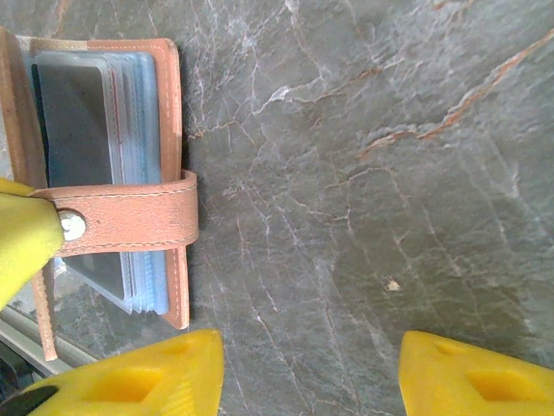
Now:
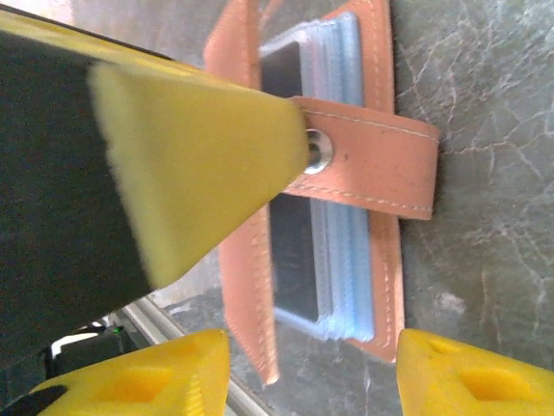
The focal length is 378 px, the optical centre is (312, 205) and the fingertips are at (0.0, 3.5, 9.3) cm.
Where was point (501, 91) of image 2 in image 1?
[226, 82]
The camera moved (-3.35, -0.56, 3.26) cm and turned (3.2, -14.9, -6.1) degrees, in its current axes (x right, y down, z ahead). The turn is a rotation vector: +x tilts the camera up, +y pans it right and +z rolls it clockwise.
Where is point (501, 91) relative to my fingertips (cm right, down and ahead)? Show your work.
Same point in image 1: (226, 82)
Lens distortion: small
Corrected for the turn = (226, 82) rotated by (-3.2, 14.9, 6.1) degrees = (338, 104)
Parallax in x = 338 − 501 = -163 px
Pixels from centre = 338 − 312 = 26 px
Depth = (focal length × move right − pixels from centre × move ahead) / parallax = (378 × (-3.35) − 26 × 3.26) / (-163) = (-1266.3 − 84.76) / (-163) = -1351.06 / (-163) = 8.3 cm
Right of the camera = (x − centre x) × depth / focal length = (501 − 312) × 8.3 / 378 = 4.2 cm
Down from the camera = (y − centre y) × depth / focal length = (91 − 205) × 8.3 / 378 = -2.5 cm
Offset = (right, down, depth) − fingertips = (4.2, -2.5, 8.3) − (0.0, 3.5, 9.3) = (4.2, -6.0, -1.0) cm
Between the fingers? no
